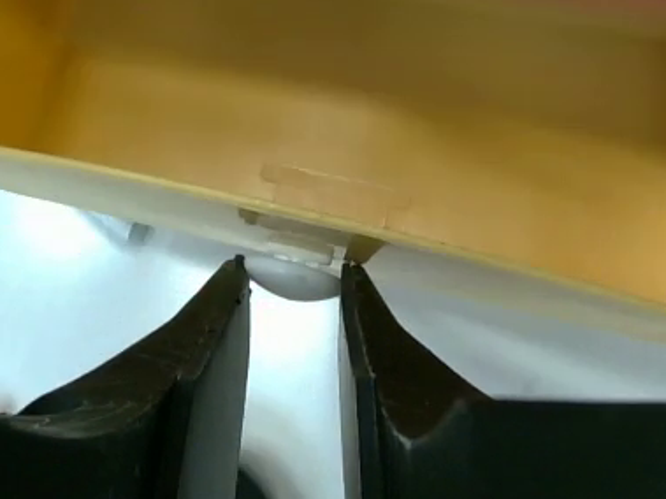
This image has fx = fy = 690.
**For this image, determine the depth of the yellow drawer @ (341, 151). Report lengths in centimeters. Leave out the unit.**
16.9

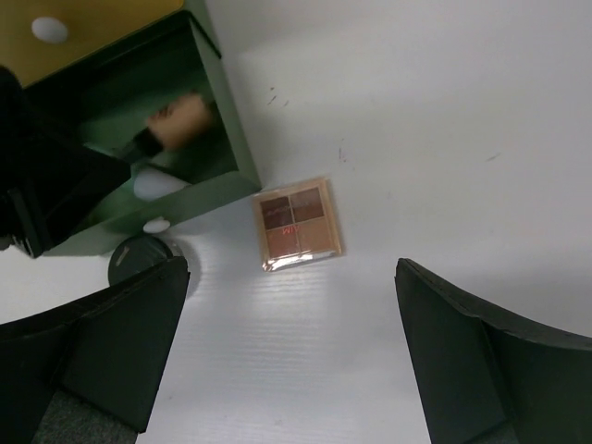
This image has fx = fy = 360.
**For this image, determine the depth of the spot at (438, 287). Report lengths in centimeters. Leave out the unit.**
10.7

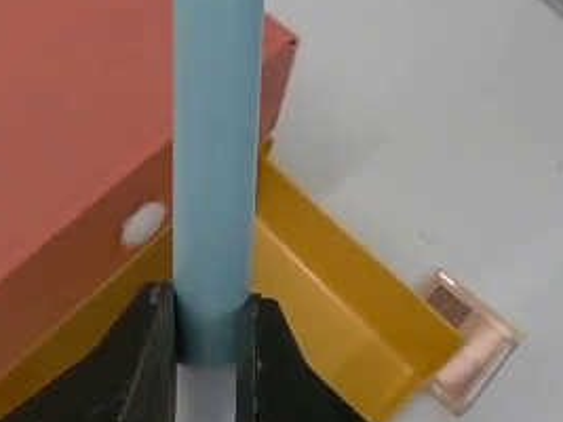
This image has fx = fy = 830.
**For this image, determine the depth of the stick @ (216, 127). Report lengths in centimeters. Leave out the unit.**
12.3

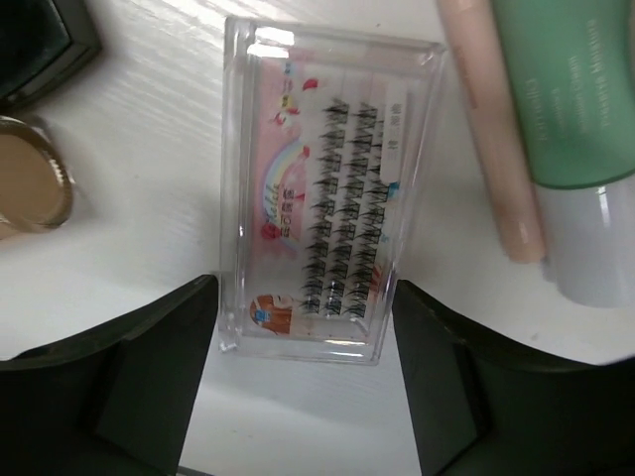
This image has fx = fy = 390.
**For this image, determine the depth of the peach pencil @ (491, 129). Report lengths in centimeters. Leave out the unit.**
12.3

